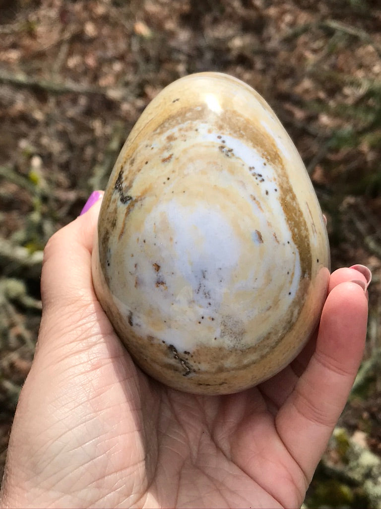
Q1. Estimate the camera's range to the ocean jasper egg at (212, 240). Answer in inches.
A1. Roughly 7.7 in.

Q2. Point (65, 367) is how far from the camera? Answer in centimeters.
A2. 21.7 cm.

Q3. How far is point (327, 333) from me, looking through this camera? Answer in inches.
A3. 8.6 in.

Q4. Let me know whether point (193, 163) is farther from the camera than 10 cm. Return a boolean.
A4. true

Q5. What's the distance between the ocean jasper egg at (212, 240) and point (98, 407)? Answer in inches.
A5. About 2.5 in, straight-line.

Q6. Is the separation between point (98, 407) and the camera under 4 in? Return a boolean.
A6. false

